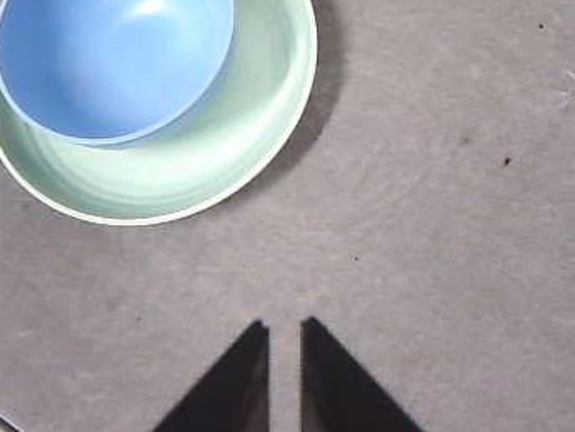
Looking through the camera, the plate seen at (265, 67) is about 0.432 m away.
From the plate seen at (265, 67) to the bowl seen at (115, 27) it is 0.099 m.
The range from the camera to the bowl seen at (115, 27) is 0.453 m.
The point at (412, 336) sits 0.391 m from the camera.
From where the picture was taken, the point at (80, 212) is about 0.417 m away.
